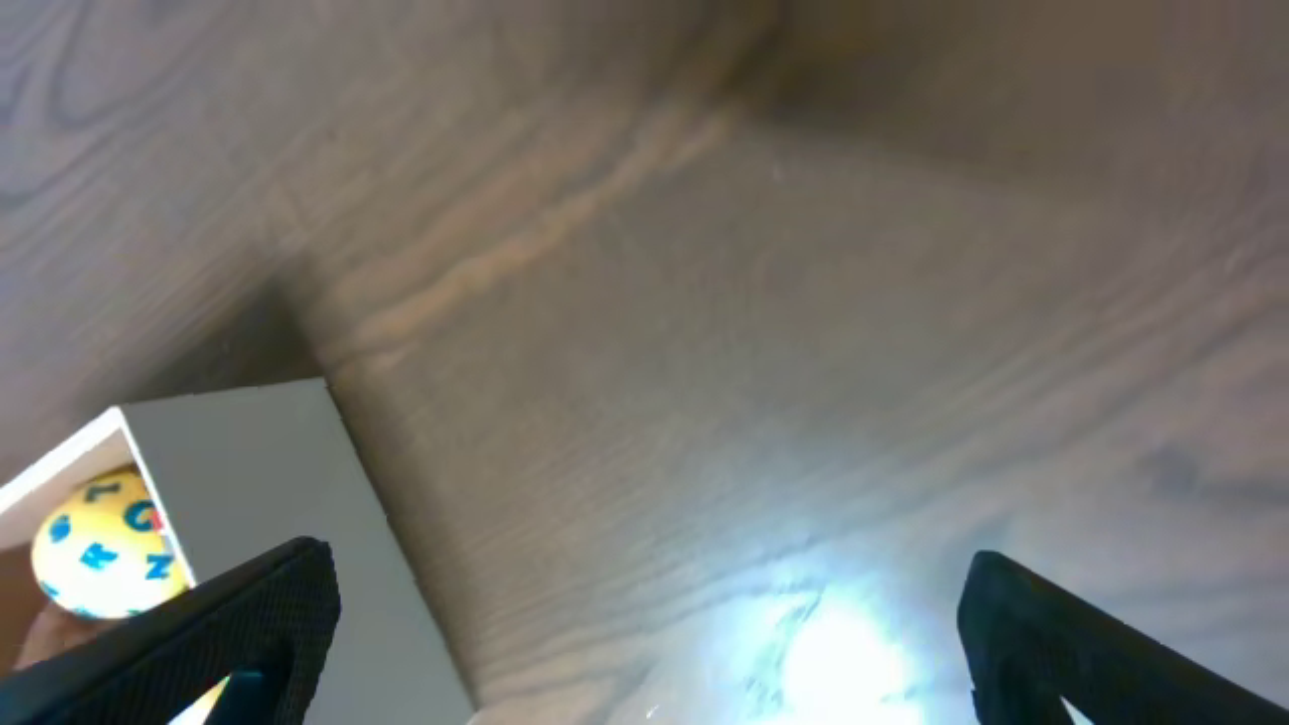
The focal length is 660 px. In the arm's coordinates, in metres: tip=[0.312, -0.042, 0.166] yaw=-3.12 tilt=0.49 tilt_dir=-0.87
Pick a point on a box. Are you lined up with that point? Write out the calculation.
Box: at (244, 456)
Going straight down, the gripper lands at: (781, 423)
Offset right in the picture ≈ -0.216 m
Offset up in the picture ≈ -0.016 m
Picture right, in the arm's axes = (cos(yaw), sin(yaw)) = (cos(-3.12), sin(-3.12)) = (-1.000, -0.022)
Picture up, in the arm's axes = (-sin(yaw), cos(yaw)) = (0.022, -1.000)
Move = offset right × picture right + offset up × picture up = -0.216 × (-1.000, -0.022) + (-0.016) × (0.022, -1.000) = (0.216, 0.021) m
Goal = tip + move = (0.312, -0.042) + (0.216, 0.021) = (0.528, -0.021) m
Length of the move = √(0.216² + 0.021²) = 0.217 m
Lined up (within 0.02 m)? 0.217 ≥ 0.02, so no
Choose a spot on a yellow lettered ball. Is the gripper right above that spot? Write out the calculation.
Yellow lettered ball: at (105, 564)
Going straight down, the gripper lands at: (781, 423)
Offset right in the picture ≈ -0.272 m
Offset up in the picture ≈ -0.063 m
Picture right, in the arm's axes = (cos(yaw), sin(yaw)) = (cos(-3.12), sin(-3.12)) = (-1.000, -0.022)
Picture up, in the arm's axes = (-sin(yaw), cos(yaw)) = (0.022, -1.000)
Move = offset right × picture right + offset up × picture up = -0.272 × (-1.000, -0.022) + (-0.063) × (0.022, -1.000) = (0.271, 0.069) m
Goal = tip + move = (0.312, -0.042) + (0.271, 0.069) = (0.583, 0.027) m
Length of the move = √(0.271² + 0.069²) = 0.280 m
Lined up (within 0.02 m)? 0.280 ≥ 0.02, so no
